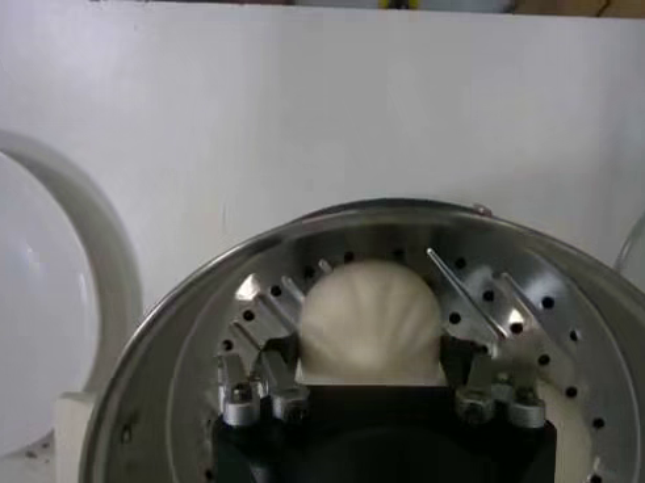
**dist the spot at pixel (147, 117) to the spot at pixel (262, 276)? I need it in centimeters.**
24.0

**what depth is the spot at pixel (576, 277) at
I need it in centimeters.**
22.3

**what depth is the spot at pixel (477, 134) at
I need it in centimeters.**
36.9

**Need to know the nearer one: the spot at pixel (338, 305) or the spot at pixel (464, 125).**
spot at pixel (338, 305)

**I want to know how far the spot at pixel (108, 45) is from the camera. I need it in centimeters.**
40.3

